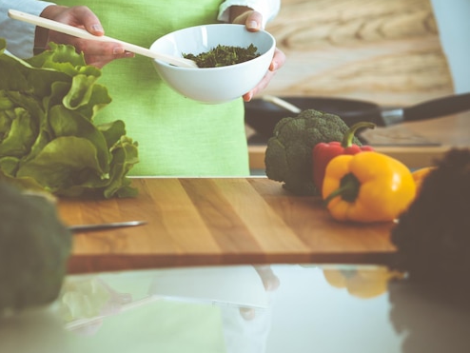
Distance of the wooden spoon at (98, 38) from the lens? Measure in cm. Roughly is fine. Somewhere near 153cm.
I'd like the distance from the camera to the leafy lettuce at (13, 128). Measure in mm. About 1421mm from the camera.
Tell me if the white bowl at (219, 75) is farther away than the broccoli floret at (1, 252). Yes
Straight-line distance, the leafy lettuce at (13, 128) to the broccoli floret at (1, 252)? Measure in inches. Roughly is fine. Looks like 14in.
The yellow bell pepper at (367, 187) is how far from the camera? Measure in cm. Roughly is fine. Somewhere near 138cm.
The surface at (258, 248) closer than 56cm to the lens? No
